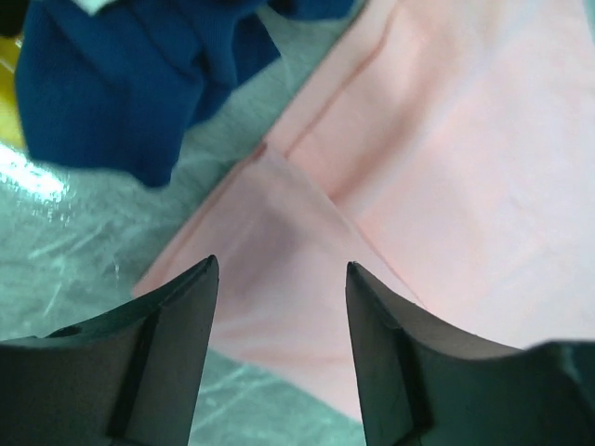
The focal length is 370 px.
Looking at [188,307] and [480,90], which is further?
[480,90]

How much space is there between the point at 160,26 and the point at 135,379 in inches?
3.80

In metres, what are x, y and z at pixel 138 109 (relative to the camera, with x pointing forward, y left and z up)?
(0.109, 0.048, 0.035)

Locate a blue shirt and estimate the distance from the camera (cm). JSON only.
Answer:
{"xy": [121, 84], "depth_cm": 10.5}

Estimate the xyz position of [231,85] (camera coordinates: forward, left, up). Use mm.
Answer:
(145, 26, 56)

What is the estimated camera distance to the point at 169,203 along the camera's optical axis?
19.3cm

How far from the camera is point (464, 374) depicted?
0.150ft

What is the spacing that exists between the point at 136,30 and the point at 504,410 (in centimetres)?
12.2

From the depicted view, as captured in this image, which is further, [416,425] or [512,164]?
[512,164]

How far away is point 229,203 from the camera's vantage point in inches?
8.11

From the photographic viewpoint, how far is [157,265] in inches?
7.98

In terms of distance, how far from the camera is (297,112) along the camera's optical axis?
0.663 feet

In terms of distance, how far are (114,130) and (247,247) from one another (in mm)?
121

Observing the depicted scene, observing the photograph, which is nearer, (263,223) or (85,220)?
(85,220)

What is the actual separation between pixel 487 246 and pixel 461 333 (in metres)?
0.26

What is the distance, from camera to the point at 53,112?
0.10m

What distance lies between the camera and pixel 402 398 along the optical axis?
7.1 cm

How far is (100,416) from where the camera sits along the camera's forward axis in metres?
0.07
